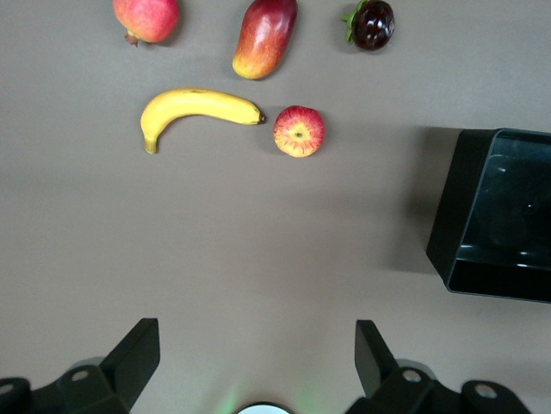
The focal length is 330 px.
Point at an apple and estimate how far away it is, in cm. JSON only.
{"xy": [299, 127], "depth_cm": 46.1}
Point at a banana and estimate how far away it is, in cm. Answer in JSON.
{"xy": [181, 103], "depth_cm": 48.2}
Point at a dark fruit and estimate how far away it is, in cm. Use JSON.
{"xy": [370, 21], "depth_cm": 42.9}
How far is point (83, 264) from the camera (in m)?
0.608
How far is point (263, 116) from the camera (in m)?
0.503
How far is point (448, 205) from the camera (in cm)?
52.6
